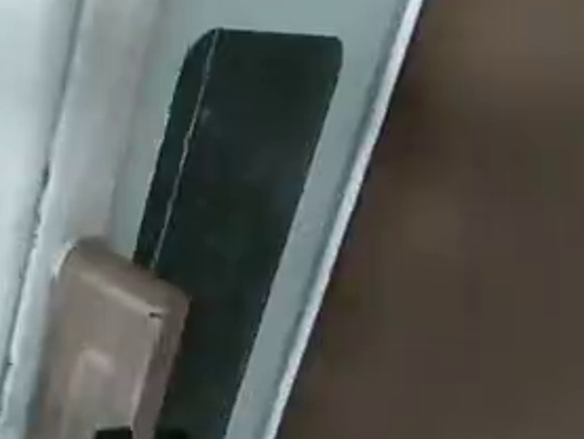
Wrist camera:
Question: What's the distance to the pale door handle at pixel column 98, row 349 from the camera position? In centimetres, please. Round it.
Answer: 16

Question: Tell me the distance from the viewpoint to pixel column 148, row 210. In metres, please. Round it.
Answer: 0.20

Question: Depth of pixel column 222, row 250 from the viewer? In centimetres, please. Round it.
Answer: 25

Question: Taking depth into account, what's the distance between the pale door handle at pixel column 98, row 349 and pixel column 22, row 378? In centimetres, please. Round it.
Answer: 2

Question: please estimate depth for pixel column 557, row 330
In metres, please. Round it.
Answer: 0.31

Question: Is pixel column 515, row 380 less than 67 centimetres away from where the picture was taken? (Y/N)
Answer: Y

